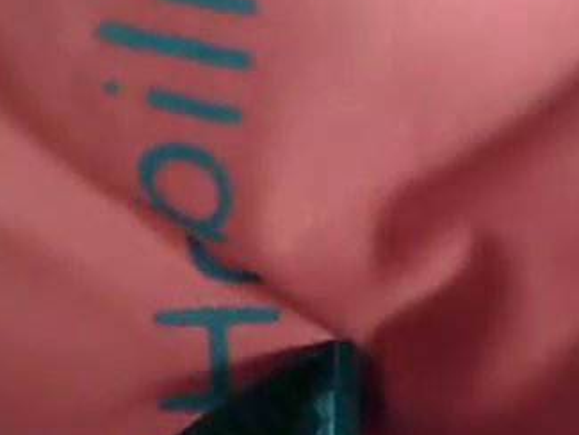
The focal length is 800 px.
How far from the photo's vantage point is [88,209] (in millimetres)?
121

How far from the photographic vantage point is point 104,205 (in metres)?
0.12

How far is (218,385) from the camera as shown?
0.13 meters

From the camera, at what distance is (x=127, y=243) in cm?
12.2

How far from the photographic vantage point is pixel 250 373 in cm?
12.6

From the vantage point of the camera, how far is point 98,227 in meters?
0.12

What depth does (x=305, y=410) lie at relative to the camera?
11.4 cm

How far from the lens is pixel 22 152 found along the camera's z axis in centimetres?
12.0
